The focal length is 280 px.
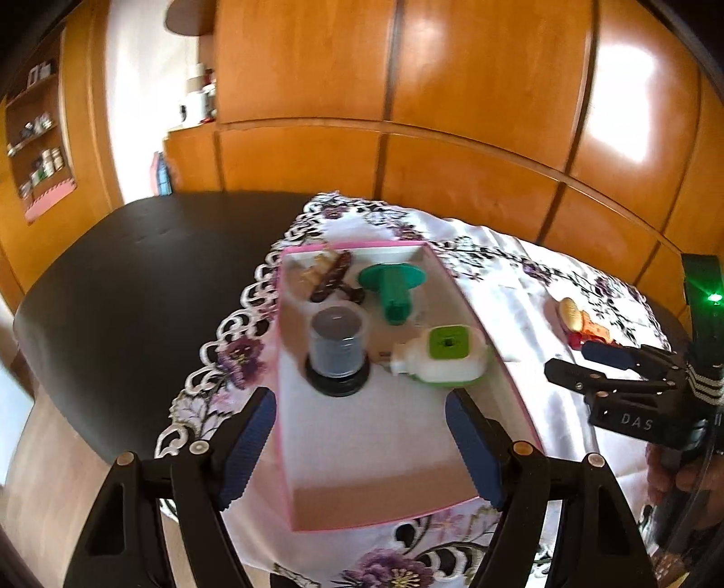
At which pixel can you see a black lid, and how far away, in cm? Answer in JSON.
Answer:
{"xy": [338, 385], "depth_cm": 21.8}

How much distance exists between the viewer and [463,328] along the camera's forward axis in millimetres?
220

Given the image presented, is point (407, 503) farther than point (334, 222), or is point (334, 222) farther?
point (334, 222)

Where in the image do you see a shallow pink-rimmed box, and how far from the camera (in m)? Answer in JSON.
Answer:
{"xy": [289, 452], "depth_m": 0.186}

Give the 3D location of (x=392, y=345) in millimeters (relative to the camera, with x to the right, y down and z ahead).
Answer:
(31, 28, 267)

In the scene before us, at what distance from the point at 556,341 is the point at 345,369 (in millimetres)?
279

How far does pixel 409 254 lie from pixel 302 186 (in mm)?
345

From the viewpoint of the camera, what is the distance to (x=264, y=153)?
0.512 m

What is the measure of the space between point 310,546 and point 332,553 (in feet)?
0.052

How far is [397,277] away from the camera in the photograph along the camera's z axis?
283mm

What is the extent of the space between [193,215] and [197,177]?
20.6 cm

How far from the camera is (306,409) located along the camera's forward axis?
0.214 m

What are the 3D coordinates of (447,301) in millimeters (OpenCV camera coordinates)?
(99, -17, 305)

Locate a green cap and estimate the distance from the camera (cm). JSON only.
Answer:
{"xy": [395, 295], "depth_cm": 27.0}

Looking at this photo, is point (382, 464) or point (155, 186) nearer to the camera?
point (382, 464)

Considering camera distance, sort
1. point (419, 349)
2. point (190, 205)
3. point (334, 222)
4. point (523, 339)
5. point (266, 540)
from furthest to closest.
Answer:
point (190, 205), point (334, 222), point (523, 339), point (419, 349), point (266, 540)

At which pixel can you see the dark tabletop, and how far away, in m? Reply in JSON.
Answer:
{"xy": [135, 280], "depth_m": 0.322}

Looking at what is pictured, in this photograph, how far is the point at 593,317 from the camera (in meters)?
0.346

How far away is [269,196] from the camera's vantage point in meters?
0.529

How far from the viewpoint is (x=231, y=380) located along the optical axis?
22.8 cm

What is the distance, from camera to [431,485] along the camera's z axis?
17.4 cm
